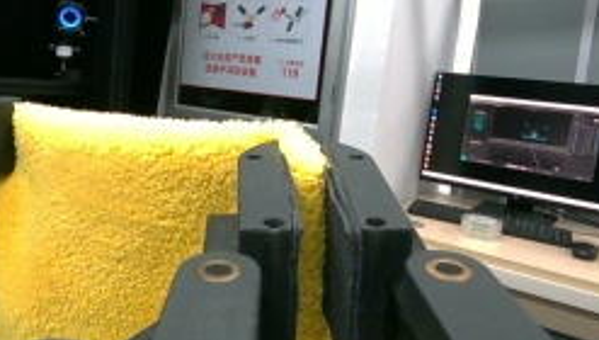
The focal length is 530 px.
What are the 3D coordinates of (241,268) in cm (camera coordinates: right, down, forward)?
(-0.8, 1.3, 7.0)

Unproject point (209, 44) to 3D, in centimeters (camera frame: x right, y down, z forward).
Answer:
(-28.6, -39.7, 164.5)

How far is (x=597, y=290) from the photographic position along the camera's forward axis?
120.6 centimetres

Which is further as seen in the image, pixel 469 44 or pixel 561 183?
pixel 469 44

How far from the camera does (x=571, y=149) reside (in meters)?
1.577

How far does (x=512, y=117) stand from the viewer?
1.656 metres

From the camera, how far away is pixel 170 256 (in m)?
0.131

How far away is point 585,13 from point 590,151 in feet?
1.577

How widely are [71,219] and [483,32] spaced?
194.3cm

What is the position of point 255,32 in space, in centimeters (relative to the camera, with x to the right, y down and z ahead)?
(-13.2, -40.9, 155.5)

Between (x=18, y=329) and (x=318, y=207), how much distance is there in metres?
0.122

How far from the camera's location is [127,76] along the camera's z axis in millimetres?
1496

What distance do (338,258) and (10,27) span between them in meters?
1.497

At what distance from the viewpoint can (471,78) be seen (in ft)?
5.603

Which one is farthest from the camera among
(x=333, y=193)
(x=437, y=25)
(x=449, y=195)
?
(x=449, y=195)

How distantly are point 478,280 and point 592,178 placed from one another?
5.527 feet

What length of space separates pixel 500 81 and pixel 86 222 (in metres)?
1.685

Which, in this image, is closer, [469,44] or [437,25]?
[437,25]

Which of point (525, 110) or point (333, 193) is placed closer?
point (333, 193)

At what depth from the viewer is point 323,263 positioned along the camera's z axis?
10.0 cm

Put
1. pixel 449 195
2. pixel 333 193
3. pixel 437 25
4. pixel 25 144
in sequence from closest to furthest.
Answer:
1. pixel 333 193
2. pixel 25 144
3. pixel 437 25
4. pixel 449 195

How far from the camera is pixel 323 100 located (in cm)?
147.1

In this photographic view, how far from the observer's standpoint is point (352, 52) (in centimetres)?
144.0
